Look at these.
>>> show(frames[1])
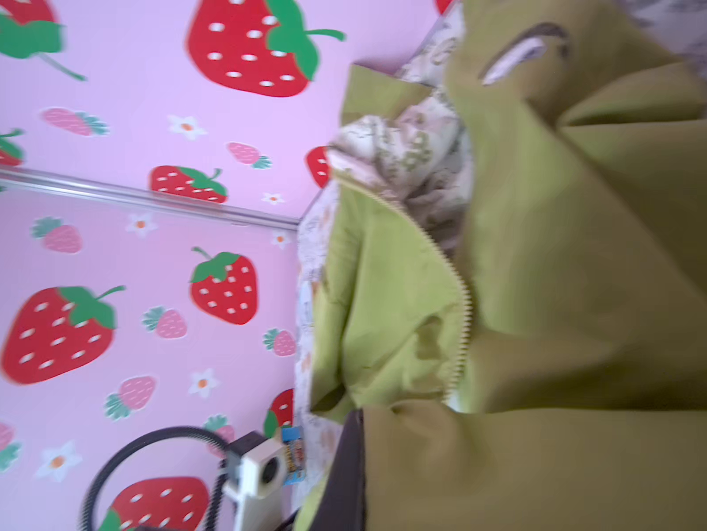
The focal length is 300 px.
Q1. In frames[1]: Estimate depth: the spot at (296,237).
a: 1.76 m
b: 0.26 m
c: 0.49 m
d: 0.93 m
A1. d

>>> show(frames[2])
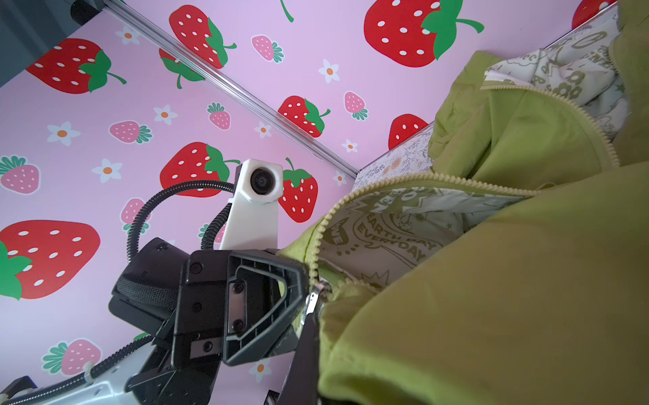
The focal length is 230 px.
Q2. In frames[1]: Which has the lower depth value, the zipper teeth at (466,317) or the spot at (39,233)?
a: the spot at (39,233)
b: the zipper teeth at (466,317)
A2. b

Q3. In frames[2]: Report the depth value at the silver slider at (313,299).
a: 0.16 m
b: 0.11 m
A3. b

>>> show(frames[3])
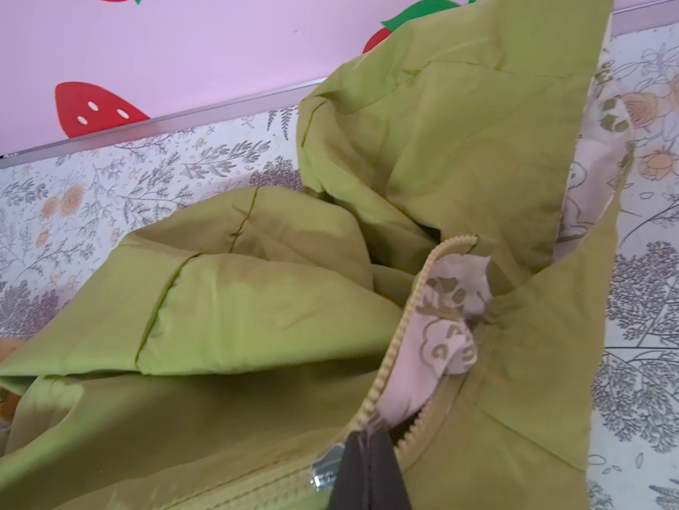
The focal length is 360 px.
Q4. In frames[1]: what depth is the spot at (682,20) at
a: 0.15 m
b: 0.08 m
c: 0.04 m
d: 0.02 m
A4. a

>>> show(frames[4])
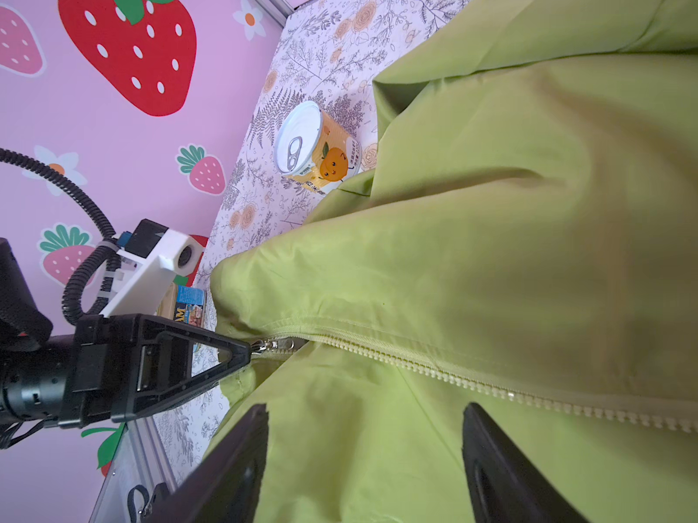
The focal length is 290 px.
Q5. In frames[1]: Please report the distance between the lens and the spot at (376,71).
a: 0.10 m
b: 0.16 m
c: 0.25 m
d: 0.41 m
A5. d

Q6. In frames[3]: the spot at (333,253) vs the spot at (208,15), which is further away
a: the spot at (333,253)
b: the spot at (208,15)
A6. b

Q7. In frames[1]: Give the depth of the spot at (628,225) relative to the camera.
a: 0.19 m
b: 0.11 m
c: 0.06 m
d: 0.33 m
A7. b

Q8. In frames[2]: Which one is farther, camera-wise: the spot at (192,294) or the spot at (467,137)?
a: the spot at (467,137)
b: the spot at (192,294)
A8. a

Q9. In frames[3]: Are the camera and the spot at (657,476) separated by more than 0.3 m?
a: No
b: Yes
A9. a

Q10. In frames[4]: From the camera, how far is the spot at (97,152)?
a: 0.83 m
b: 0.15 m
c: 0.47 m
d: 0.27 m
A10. c

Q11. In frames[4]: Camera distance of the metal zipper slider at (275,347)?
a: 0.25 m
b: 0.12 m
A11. a

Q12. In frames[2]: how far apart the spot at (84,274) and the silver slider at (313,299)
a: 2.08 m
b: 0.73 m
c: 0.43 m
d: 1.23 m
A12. b

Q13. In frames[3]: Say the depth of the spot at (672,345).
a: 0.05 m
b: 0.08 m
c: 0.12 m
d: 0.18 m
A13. d

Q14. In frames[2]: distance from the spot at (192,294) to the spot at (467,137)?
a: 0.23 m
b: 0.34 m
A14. b

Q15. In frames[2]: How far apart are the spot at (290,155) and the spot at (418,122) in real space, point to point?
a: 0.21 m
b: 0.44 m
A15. b

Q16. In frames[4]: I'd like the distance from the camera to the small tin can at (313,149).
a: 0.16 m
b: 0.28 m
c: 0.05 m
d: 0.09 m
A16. b

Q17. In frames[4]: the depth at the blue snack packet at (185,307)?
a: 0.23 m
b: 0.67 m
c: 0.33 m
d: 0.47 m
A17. d

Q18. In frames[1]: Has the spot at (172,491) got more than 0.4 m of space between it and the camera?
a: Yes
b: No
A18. a

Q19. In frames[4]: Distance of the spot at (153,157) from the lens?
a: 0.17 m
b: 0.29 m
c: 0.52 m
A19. c

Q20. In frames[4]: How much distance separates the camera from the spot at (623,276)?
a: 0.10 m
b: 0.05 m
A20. a

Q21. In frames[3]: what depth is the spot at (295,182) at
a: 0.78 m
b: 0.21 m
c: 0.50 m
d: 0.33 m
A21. d

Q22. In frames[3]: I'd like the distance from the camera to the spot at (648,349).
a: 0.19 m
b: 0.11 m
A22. a

